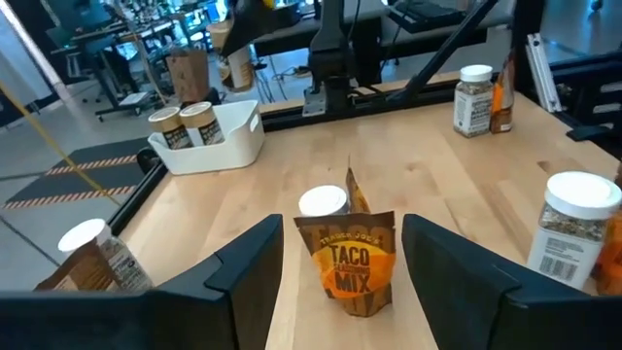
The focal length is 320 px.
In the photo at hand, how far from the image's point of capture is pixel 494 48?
0.886 m

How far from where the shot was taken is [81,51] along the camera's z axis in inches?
142.69

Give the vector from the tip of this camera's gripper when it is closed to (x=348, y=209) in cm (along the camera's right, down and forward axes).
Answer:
(2.1, 0.9, 17.2)

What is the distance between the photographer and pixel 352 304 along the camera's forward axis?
0.295 metres

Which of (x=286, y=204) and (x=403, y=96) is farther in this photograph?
(x=403, y=96)

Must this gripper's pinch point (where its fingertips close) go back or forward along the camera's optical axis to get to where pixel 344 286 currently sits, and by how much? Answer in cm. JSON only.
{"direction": "forward", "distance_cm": 17.6}

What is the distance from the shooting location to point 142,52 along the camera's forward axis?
391.9 centimetres

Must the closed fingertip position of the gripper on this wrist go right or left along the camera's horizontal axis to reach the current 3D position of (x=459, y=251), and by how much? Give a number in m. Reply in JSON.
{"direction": "right", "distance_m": 0.025}

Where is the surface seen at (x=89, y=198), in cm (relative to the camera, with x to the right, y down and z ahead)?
(-173.3, 16.0, 241.6)

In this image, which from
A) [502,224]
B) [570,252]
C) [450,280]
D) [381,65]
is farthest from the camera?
[381,65]

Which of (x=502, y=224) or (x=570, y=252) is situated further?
(x=502, y=224)

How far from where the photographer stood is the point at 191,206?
1.697 feet

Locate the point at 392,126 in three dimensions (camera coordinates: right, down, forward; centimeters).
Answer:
(15.3, -10.0, 61.1)

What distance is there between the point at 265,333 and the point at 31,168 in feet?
13.895

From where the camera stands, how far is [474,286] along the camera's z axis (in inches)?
2.60

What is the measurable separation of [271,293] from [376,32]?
0.947 m

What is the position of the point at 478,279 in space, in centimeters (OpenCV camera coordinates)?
(3.4, 2.1, 6.4)

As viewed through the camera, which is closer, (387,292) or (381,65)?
(387,292)

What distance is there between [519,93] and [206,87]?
2514mm

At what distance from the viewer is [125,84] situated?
4.224 metres

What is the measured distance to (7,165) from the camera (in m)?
3.407

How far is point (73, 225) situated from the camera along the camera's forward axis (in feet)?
7.087

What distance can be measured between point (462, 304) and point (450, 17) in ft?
3.339

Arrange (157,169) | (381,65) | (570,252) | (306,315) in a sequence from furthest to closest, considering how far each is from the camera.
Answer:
1. (381,65)
2. (157,169)
3. (306,315)
4. (570,252)

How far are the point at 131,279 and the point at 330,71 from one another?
19.52 inches

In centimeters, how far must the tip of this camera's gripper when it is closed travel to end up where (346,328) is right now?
22.2

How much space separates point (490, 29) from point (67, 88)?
19.177 feet
